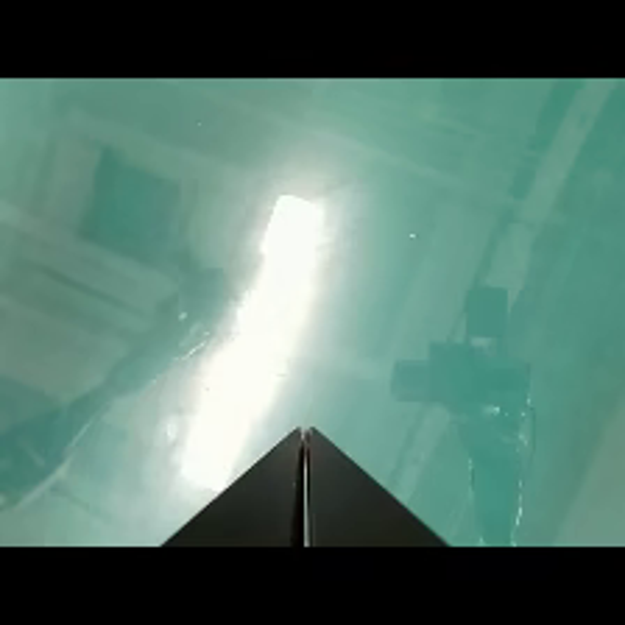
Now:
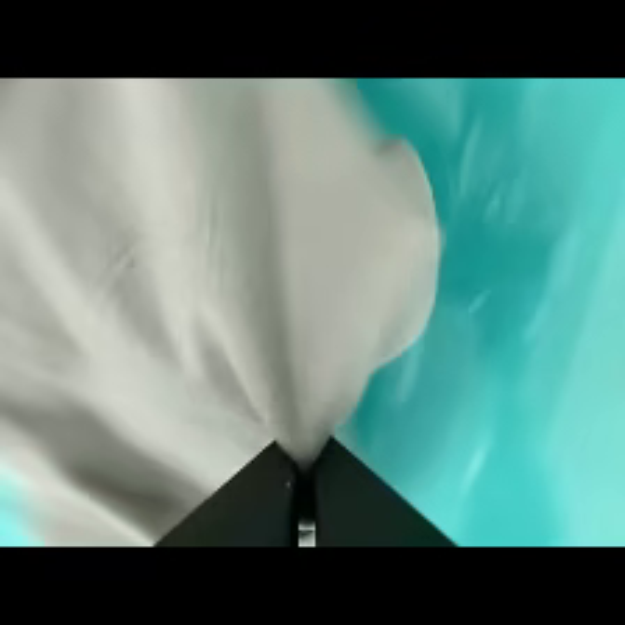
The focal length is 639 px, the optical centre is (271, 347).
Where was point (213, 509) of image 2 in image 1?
on the gripper
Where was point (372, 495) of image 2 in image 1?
on the gripper
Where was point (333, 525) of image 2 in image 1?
on the gripper
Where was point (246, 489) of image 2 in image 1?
on the gripper
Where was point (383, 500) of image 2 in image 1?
on the gripper
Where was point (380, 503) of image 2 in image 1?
on the gripper
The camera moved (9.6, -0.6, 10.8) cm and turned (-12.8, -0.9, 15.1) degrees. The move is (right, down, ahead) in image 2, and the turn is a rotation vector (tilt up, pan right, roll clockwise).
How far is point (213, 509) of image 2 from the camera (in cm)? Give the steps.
Match in image 1: it moves with the camera, so can't triangulate
Estimated depth ≈ 11.7 cm
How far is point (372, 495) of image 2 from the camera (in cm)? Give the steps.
Match in image 1: it moves with the camera, so can't triangulate
Estimated depth ≈ 12.5 cm
